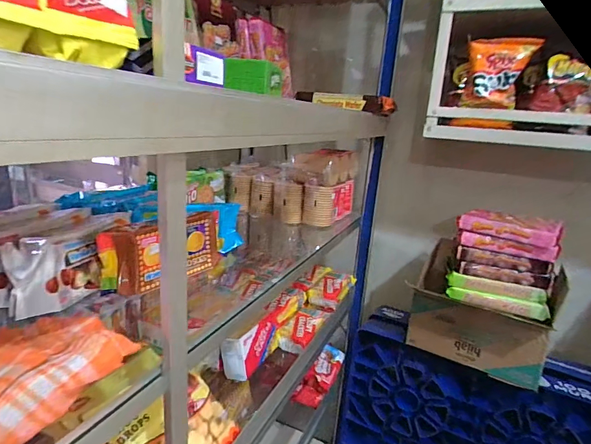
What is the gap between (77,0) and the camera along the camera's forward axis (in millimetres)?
236

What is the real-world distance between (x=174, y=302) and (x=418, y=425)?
3.213 feet

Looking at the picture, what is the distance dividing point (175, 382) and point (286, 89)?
872mm

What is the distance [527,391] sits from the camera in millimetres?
876

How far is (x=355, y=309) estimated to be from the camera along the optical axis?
1.127m

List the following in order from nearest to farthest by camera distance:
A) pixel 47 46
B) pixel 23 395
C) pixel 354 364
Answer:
pixel 47 46 < pixel 23 395 < pixel 354 364

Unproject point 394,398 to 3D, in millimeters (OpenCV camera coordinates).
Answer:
(286, 508, 1065)

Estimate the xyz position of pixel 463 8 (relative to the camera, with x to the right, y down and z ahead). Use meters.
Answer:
(0.383, -0.486, 0.840)

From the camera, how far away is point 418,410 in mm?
1033

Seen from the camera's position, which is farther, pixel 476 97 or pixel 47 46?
pixel 476 97

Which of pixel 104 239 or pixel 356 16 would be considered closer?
pixel 104 239

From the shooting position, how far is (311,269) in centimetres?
112.9

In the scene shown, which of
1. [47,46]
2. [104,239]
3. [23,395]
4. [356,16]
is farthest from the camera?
[356,16]

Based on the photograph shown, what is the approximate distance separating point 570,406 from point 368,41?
1171mm

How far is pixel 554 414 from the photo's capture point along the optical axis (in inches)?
34.27

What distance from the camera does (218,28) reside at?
73.5cm

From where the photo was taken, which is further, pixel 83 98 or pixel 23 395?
pixel 23 395

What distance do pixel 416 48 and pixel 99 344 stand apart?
4.064 ft

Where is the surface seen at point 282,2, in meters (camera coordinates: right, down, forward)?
(-0.035, -0.613, 1.031)

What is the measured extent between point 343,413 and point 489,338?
559 millimetres

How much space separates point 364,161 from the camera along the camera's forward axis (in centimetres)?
103.5

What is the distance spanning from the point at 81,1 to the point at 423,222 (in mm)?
1353

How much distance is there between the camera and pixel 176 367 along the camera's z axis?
0.357m
